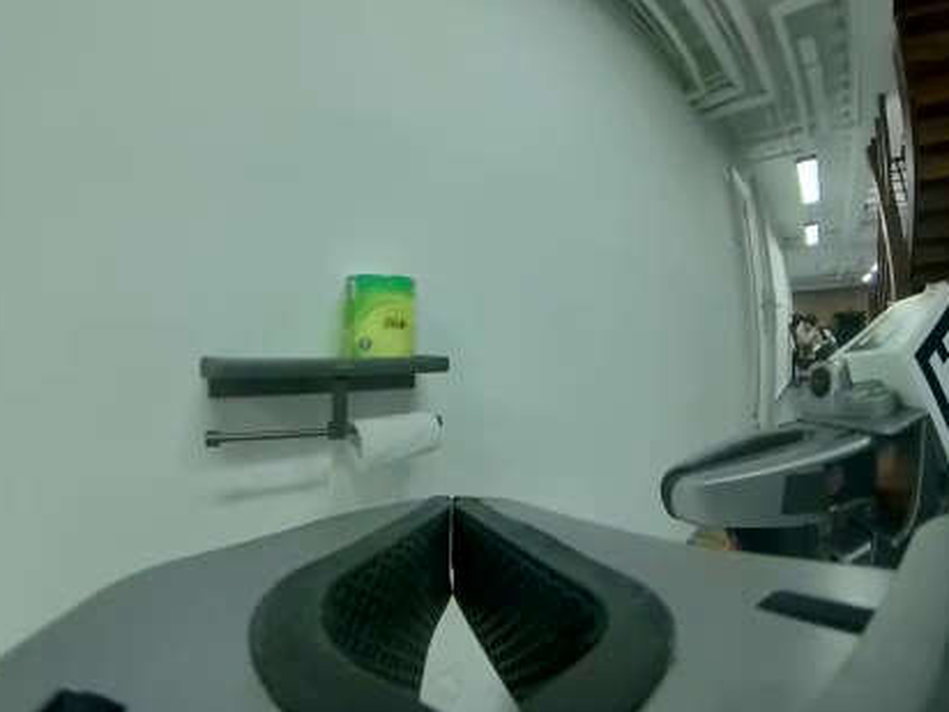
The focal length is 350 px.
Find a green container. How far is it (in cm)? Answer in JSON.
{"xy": [378, 303], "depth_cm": 40.3}
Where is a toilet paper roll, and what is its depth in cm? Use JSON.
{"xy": [388, 438], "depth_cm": 38.7}
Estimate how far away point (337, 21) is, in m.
0.460
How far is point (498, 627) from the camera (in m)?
0.079
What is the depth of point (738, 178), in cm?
221.0
